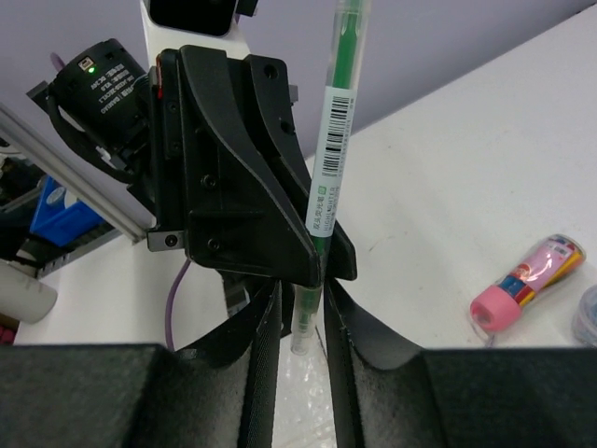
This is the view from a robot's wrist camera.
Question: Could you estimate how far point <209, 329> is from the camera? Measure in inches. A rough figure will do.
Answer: 22 inches

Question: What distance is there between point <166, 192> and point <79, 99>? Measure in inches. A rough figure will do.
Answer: 4 inches

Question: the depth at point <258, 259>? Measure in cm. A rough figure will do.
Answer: 15 centimeters

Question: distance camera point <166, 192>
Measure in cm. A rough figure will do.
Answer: 18 centimeters

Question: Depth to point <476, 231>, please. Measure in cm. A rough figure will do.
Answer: 49 centimeters

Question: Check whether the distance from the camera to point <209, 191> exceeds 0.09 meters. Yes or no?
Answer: yes

